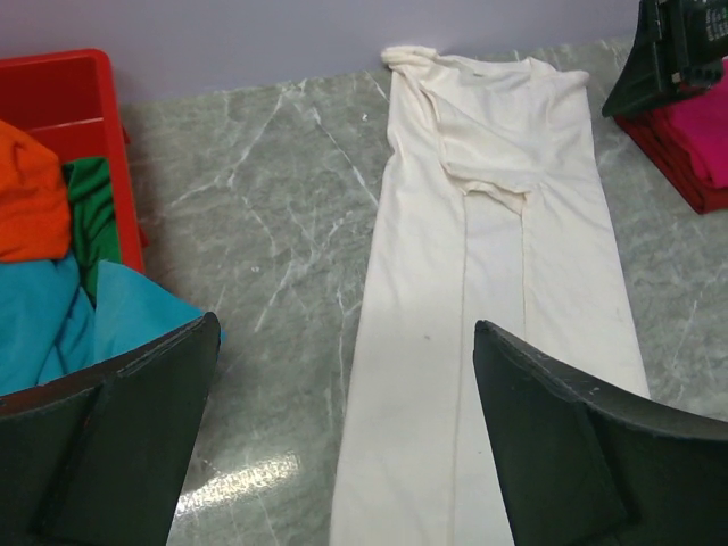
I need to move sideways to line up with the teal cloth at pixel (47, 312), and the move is twenty-five centimetres to the left.
